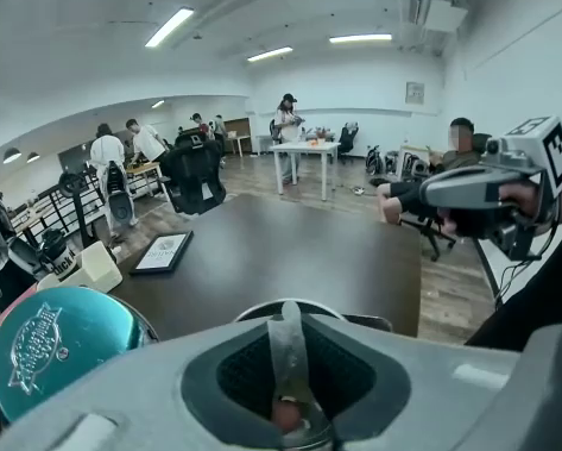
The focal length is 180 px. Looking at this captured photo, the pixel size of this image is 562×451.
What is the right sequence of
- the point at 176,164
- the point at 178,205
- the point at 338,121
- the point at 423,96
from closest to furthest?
the point at 176,164 < the point at 178,205 < the point at 423,96 < the point at 338,121

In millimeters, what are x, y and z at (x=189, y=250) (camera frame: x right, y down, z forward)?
(-292, 79, 540)

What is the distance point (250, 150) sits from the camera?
20.904ft

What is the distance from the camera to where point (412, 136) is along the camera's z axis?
12.129 ft

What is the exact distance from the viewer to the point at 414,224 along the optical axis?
167.7 centimetres

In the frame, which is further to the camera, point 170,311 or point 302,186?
point 302,186

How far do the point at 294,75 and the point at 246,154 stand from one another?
10.622 ft

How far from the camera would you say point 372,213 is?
2.275 metres

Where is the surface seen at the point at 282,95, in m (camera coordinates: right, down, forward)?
(-0.009, -4.044, 4.908)

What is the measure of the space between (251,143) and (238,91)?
1847mm

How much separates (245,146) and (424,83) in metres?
5.941

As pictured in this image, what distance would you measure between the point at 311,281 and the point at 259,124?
654.8cm

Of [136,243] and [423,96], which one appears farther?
[423,96]

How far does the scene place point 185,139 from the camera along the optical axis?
4.491ft

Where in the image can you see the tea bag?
[290,361]

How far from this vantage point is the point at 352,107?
13.655ft

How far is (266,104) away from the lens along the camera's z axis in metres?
5.279

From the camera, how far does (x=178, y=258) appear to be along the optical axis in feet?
1.661
